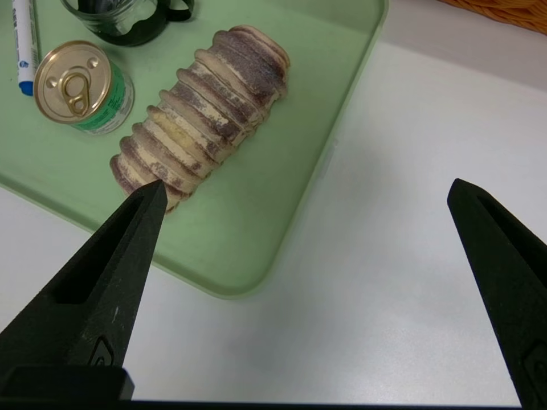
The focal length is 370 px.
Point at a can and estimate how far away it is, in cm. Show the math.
Pixel: (82, 86)
Endpoints: (71, 125), (98, 47)
Span in pixels = √((98 - 71)² + (125 - 47)²) = 83 px
Physical span ≈ 6.3 cm
Depth = focal length × physical span / span in pixels = 370 × 6.3 / 83 = 28.1 cm
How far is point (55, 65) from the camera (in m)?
0.283
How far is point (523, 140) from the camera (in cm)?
25.5
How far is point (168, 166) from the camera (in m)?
0.252
